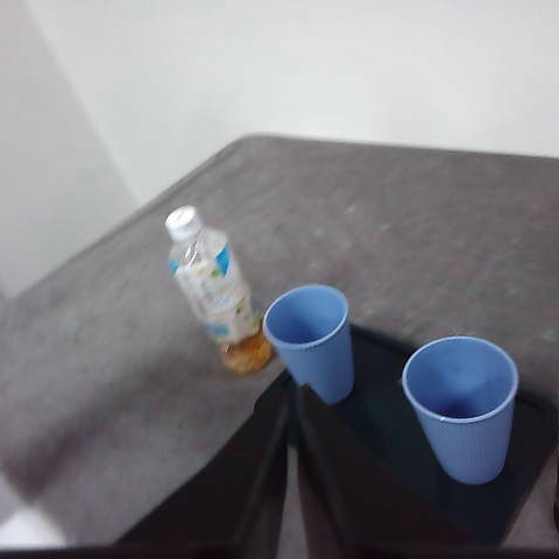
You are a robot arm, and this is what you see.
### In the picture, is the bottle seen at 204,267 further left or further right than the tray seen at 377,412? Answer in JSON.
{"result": "left"}

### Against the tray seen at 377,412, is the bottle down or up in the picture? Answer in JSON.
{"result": "up"}

